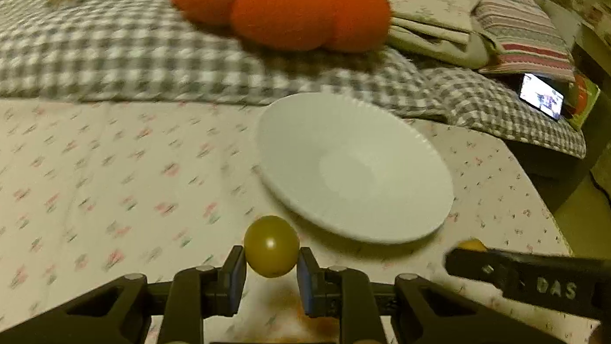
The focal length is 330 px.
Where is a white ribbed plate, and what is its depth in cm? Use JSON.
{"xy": [364, 146], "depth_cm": 36.8}
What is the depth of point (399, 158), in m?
0.35
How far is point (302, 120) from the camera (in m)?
0.36
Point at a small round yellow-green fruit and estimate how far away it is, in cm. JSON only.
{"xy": [271, 247], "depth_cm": 14.9}
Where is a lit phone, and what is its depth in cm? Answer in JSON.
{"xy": [540, 96], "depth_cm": 54.9}
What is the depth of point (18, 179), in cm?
25.5
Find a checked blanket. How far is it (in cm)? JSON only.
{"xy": [102, 46], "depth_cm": 35.2}
